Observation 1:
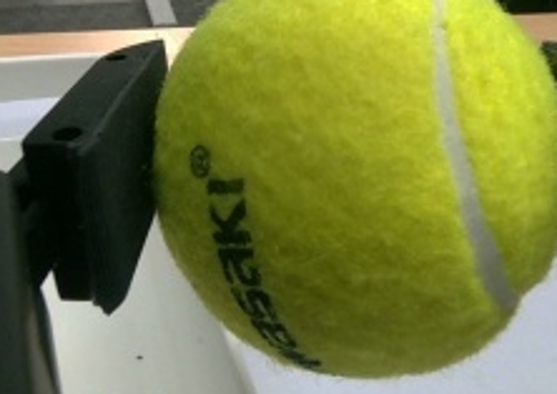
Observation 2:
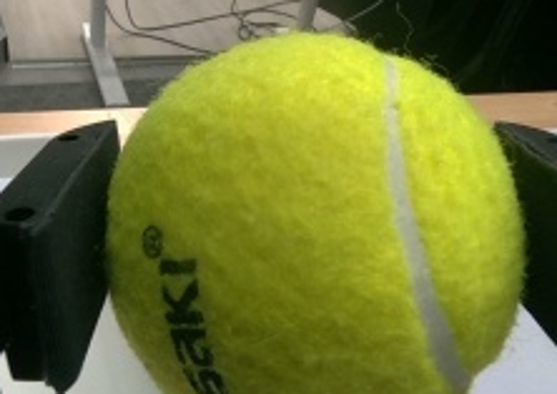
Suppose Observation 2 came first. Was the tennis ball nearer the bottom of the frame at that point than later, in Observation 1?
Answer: yes
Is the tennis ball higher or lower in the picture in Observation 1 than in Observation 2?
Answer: higher
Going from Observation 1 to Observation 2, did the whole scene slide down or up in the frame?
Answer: down
